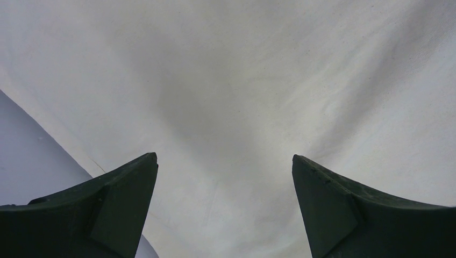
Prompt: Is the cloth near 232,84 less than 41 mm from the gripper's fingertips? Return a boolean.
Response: False

